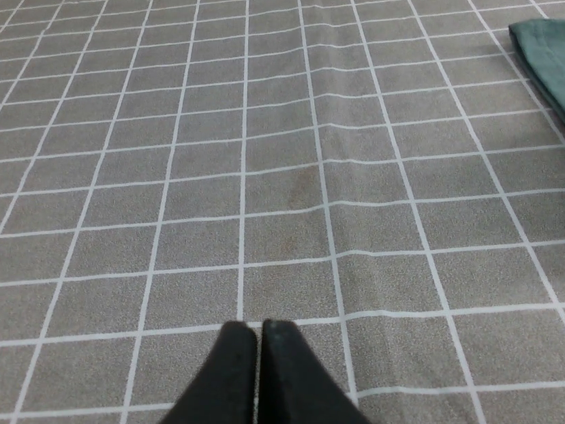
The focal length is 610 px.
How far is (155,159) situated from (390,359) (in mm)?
210

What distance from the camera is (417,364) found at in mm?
264

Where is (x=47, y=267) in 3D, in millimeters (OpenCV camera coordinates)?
(-128, 30, 328)

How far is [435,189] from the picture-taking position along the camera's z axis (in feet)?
1.15

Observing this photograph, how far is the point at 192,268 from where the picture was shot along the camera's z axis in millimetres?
319

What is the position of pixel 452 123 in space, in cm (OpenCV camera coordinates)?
(10.8, -5.7, 39.8)

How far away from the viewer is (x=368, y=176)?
1.197ft

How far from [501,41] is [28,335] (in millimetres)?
388

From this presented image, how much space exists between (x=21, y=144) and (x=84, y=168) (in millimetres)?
65

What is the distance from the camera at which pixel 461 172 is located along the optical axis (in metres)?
0.36

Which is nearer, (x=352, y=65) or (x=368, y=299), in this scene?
(x=368, y=299)

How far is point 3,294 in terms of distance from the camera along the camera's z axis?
315mm

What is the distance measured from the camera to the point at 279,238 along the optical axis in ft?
1.09

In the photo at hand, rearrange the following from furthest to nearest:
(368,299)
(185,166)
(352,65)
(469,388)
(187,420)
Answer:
(352,65), (185,166), (368,299), (469,388), (187,420)

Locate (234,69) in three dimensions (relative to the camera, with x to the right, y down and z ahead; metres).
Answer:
(-0.038, -0.112, 0.485)

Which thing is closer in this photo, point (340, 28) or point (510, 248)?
point (510, 248)

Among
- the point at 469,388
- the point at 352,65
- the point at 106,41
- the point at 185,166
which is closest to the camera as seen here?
the point at 469,388

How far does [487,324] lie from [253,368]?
20.6 cm

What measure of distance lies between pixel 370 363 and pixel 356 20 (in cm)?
34.9

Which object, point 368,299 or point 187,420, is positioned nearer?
point 187,420

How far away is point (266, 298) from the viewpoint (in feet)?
0.98

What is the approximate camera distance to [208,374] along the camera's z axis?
0.09 meters

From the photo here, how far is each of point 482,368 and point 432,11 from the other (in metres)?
0.36
